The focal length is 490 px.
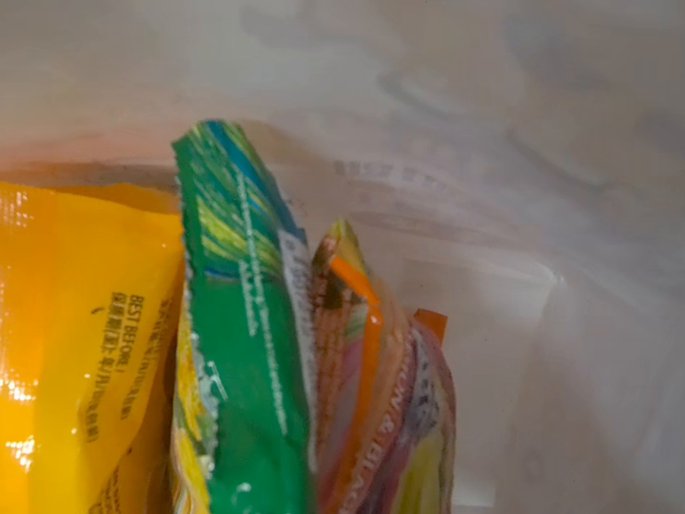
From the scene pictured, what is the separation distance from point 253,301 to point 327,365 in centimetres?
3.0

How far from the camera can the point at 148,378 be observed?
0.123 m

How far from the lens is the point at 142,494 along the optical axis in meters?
0.125

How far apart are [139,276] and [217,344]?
5.3 cm

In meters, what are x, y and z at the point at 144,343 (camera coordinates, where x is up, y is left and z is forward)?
(-0.021, 0.052, 0.120)

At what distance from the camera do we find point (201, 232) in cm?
7.9

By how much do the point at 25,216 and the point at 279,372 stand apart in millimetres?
76

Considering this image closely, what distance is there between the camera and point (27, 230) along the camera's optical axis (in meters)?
0.106

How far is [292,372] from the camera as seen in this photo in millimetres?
74

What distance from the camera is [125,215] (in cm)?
11.2

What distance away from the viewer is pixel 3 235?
0.345ft

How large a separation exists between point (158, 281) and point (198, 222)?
0.047 metres

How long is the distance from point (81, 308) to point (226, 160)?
0.058m

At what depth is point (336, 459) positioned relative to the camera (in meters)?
0.094

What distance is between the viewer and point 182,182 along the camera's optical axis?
0.266 feet

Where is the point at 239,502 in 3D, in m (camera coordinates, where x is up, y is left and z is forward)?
(-0.033, 0.015, 0.066)

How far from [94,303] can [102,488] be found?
0.151 ft

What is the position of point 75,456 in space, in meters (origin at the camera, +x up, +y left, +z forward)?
(-0.047, 0.067, 0.111)
